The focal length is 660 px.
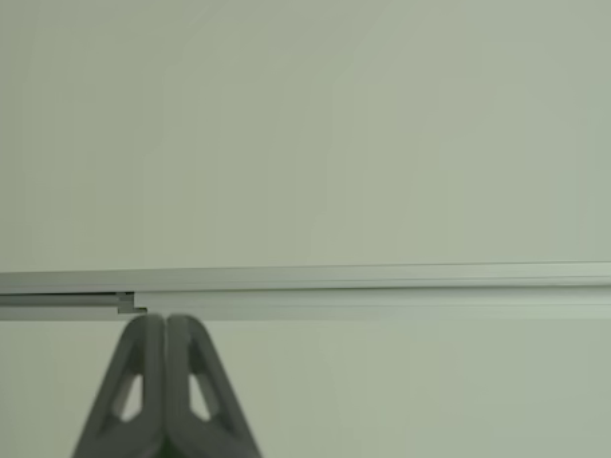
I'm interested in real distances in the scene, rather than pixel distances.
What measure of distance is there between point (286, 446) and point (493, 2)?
0.539m

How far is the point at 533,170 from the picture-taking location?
74.4 cm

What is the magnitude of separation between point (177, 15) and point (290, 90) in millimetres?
130

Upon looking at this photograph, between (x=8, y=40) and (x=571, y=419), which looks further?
(x=571, y=419)

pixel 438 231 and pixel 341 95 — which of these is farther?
pixel 438 231

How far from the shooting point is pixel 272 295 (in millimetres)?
719

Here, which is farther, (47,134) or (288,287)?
(288,287)

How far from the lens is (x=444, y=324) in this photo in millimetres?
788

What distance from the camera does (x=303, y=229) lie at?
2.373 feet

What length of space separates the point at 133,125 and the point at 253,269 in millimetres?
199

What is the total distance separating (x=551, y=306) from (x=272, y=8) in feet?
1.444

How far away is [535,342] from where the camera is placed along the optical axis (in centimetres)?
81.4

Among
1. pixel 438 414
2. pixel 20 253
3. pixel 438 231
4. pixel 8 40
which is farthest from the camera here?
pixel 438 414

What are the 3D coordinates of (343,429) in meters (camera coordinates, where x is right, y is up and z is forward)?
(0.047, -0.248, 0.818)

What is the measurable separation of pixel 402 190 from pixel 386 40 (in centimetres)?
15.3

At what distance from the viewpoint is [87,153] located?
652 millimetres

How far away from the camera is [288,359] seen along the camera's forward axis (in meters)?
0.773

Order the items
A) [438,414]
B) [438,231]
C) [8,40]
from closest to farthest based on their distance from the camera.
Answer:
[8,40], [438,231], [438,414]

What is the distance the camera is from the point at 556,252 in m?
0.784

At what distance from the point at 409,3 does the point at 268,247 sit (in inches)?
10.71

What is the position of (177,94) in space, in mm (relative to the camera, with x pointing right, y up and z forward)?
(-126, 133, 650)

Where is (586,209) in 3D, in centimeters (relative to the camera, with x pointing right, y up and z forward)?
(29.4, 1.8, 77.1)

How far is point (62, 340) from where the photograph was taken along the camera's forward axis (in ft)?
2.283
